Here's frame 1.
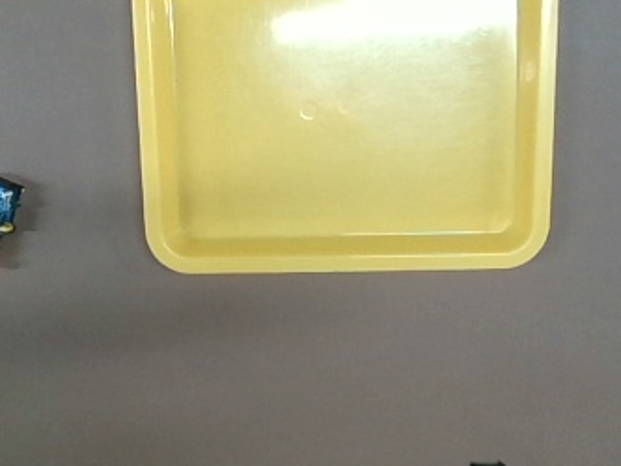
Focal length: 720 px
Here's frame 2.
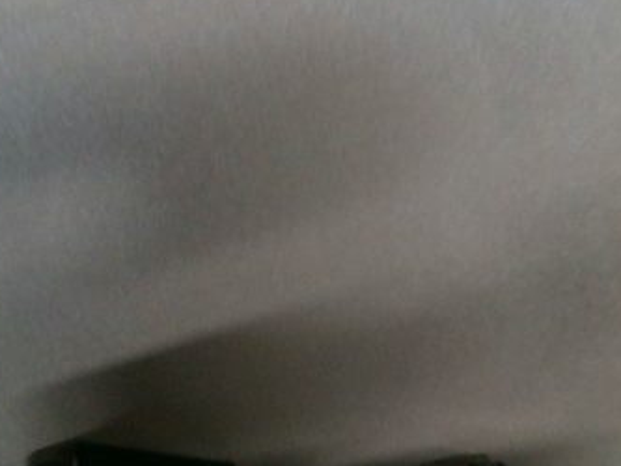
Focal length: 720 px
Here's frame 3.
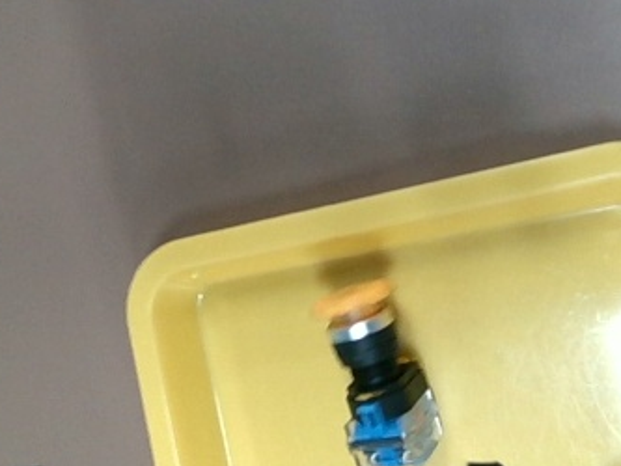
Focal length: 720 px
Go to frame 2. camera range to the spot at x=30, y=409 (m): 0.14
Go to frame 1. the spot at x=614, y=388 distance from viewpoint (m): 0.65
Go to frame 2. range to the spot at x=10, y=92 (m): 0.12
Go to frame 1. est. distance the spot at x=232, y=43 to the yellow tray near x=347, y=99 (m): 0.11
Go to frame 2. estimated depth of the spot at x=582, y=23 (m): 0.12
